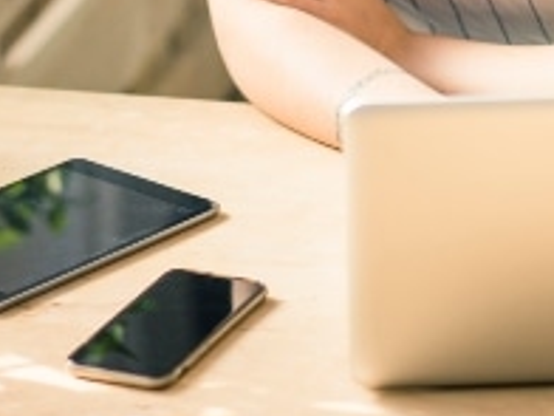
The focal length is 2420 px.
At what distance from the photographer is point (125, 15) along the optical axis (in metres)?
2.72

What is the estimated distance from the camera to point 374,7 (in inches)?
67.0

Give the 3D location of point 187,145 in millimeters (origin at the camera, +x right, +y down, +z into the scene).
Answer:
(-57, -40, 1565)

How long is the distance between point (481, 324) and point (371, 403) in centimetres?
7

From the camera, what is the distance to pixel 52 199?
58.3 inches

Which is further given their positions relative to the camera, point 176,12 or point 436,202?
point 176,12

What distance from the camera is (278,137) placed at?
1.58 metres

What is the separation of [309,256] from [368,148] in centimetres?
25

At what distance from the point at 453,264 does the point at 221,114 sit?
44 centimetres

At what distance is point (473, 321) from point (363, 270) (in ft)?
0.21

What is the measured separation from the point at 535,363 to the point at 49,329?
0.27 metres

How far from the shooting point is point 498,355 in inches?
48.9

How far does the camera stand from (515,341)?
48.7 inches

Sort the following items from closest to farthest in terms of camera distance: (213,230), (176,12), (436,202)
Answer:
(436,202) → (213,230) → (176,12)

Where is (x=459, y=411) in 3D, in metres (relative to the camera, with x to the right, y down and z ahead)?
(0.09, 0.10, 1.23)

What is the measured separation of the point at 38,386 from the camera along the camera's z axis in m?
1.28

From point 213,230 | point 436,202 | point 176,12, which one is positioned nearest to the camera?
point 436,202

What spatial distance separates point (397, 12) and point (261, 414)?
641mm

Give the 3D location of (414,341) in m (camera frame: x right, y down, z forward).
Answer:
(0.07, 0.07, 1.23)

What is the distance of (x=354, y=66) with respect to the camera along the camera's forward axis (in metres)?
1.59

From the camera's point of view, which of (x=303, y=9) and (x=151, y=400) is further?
(x=303, y=9)

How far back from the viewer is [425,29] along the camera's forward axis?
1818 mm
